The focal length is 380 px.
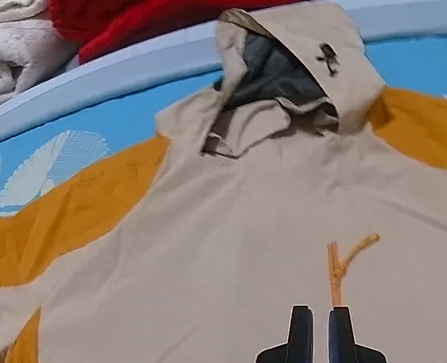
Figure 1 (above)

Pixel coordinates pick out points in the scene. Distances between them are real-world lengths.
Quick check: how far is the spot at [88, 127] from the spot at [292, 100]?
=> 35.7 cm
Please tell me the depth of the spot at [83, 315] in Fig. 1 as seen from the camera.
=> 32.4 cm
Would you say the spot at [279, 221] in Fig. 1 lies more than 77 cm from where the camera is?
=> no
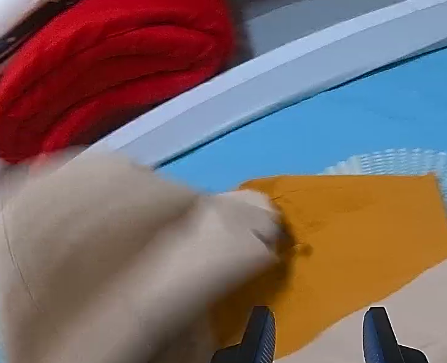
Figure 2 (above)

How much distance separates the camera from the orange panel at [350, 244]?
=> 32.4 cm
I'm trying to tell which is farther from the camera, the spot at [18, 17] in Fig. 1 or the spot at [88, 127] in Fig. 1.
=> the spot at [18, 17] in Fig. 1
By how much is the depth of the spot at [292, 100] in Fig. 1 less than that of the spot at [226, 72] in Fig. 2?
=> 27.0 cm
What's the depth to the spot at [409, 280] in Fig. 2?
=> 26.1 cm
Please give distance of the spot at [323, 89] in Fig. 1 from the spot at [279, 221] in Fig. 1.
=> 14.5 cm
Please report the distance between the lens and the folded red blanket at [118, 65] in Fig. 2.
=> 63.7 cm
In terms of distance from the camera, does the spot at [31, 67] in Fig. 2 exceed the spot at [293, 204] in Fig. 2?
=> yes
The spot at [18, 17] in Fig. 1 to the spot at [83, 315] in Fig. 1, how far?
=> 71.9 cm
